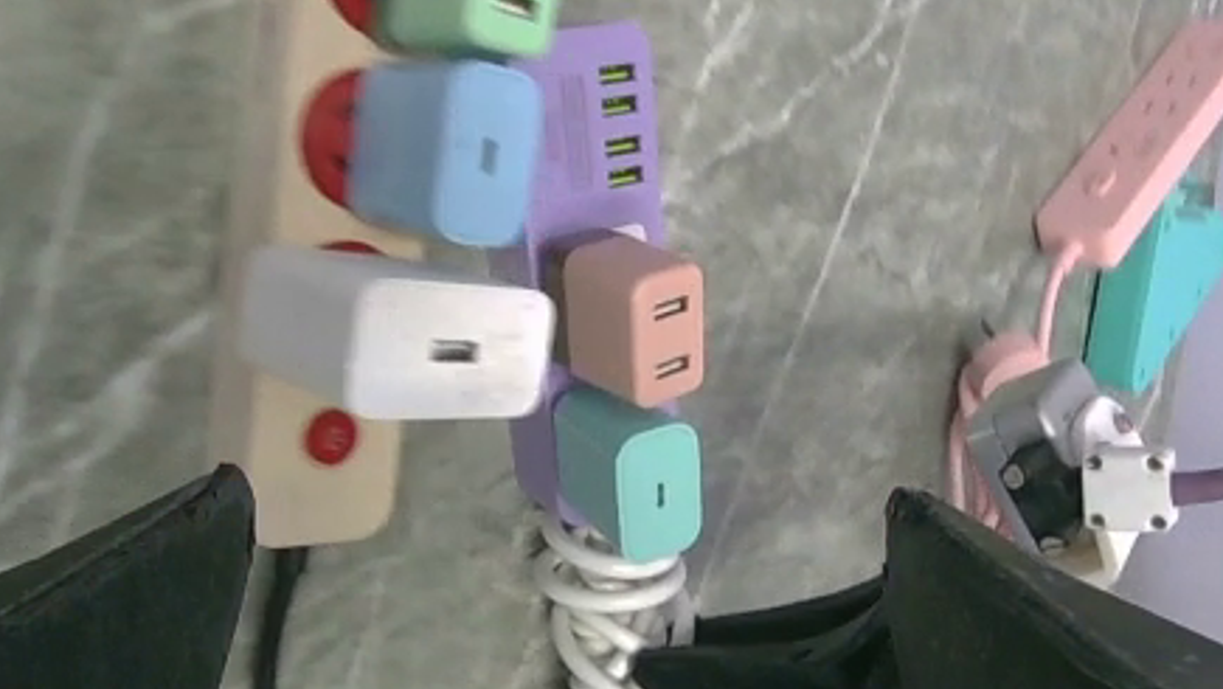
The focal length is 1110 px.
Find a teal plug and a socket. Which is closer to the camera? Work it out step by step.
Teal plug: pixel (628, 459), depth ~ 31.0 cm
Socket: pixel (1165, 122), depth ~ 60.2 cm
Comparison: 31.0 < 60.2
Answer: teal plug
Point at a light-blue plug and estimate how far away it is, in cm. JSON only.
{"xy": [448, 136], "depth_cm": 25.6}
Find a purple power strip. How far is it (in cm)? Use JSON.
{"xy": [586, 85], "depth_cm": 33.0}
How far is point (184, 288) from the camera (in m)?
0.295
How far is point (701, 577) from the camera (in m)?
0.464
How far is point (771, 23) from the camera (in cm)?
42.3
